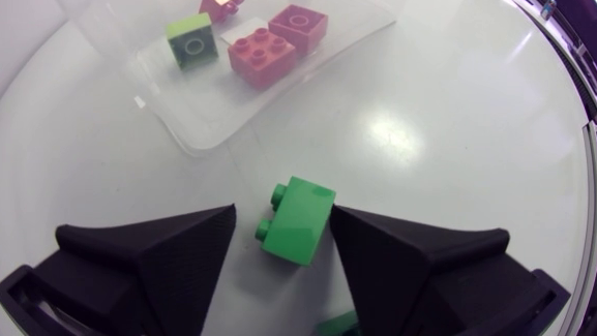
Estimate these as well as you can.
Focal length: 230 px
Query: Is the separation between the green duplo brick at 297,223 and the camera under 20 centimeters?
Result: yes
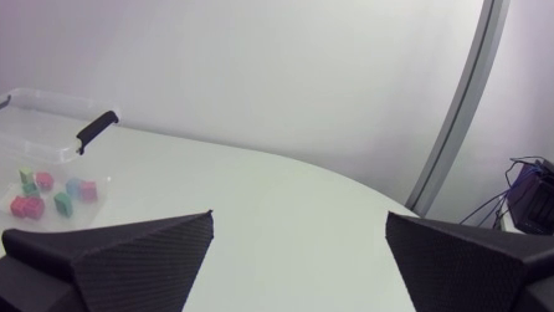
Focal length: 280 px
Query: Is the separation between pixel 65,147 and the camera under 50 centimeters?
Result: yes
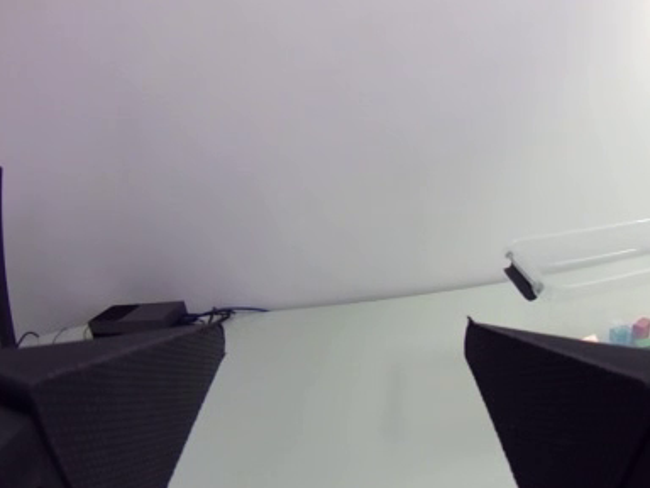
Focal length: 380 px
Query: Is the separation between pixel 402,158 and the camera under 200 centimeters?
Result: yes
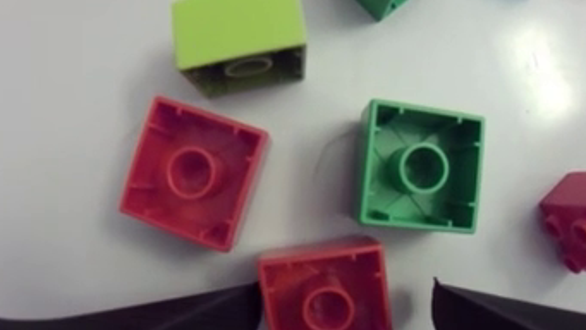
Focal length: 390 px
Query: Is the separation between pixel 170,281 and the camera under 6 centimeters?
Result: no
